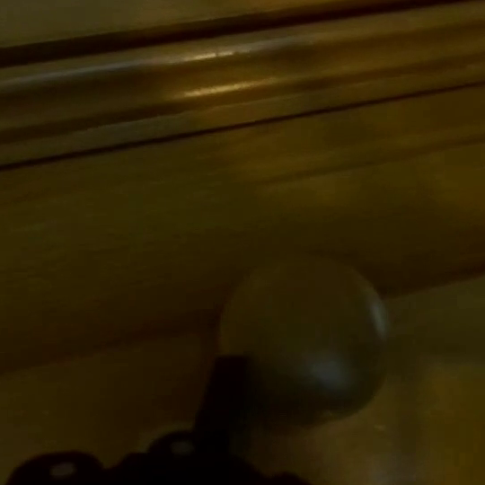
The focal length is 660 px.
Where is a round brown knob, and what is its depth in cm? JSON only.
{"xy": [310, 323], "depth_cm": 16.4}
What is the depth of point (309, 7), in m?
0.218
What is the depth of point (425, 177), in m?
0.210
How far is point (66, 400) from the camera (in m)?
0.170
